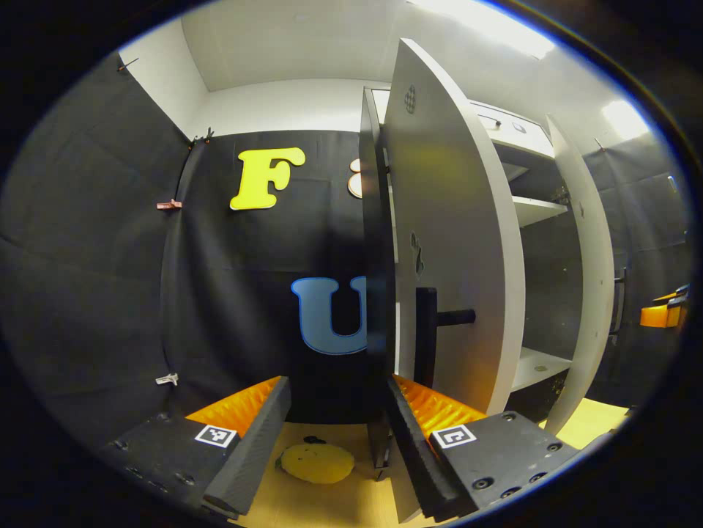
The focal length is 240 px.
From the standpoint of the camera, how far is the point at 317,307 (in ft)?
2.611

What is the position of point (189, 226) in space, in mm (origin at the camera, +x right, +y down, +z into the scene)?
(-586, -160, 694)

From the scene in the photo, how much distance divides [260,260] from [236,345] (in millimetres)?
353

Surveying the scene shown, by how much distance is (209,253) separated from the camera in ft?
2.341

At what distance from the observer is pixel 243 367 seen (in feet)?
2.289

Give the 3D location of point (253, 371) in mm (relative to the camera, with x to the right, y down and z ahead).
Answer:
(-346, 439, 707)

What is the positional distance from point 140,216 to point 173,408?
75.8 cm

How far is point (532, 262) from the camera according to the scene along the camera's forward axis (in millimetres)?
581

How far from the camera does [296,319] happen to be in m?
0.777

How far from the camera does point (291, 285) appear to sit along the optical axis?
788 mm

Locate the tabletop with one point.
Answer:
(339,506)

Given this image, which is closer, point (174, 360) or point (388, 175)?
point (388, 175)

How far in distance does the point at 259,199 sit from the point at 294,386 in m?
0.804

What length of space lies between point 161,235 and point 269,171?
494 mm

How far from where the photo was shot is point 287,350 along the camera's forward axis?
0.756m

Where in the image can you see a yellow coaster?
(317, 463)

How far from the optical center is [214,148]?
76.7 cm

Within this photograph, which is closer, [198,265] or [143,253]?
[143,253]

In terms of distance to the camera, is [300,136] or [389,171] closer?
[389,171]
